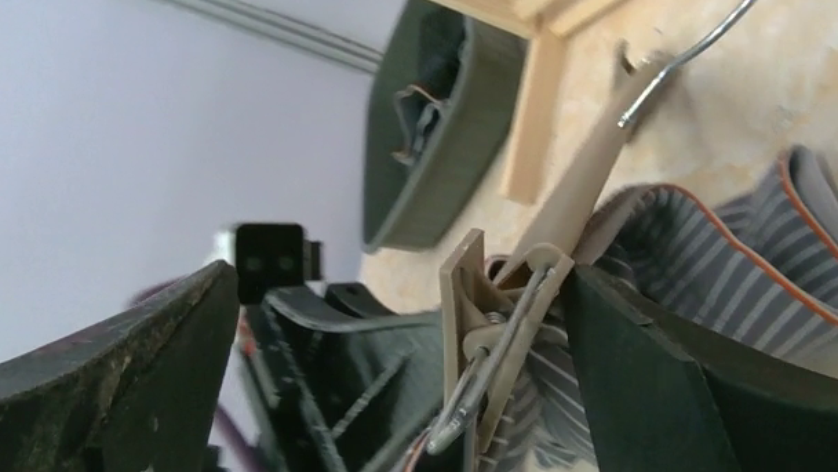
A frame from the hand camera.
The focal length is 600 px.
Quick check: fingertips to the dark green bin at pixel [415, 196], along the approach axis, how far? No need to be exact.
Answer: 0.24 metres
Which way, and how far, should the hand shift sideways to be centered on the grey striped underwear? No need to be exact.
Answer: right: 0.11 metres
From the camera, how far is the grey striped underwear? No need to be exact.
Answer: 0.19 metres
